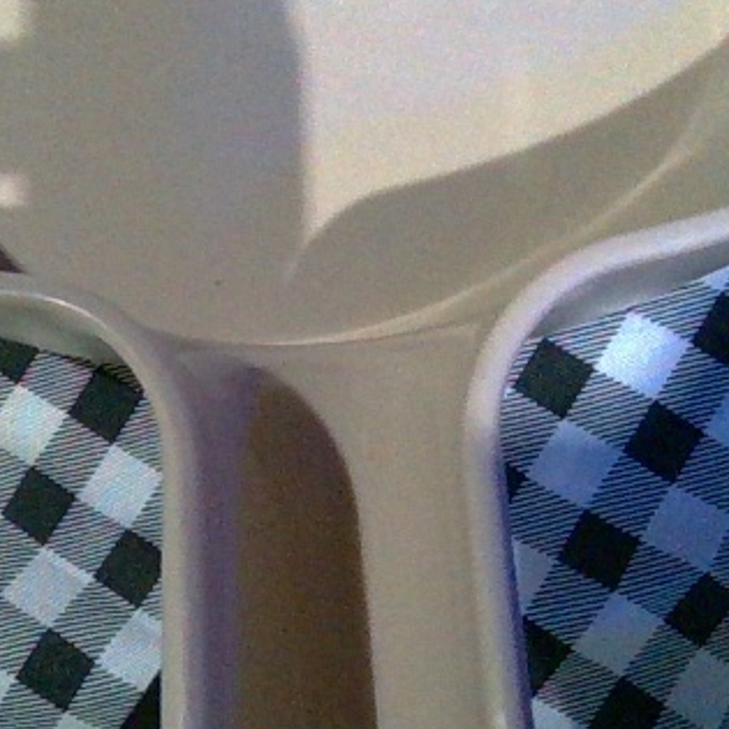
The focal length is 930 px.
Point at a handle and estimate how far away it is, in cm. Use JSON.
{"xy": [348, 464], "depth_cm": 8.8}
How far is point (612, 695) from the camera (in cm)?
14.6
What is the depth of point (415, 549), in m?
0.082
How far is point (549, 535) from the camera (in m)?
0.145
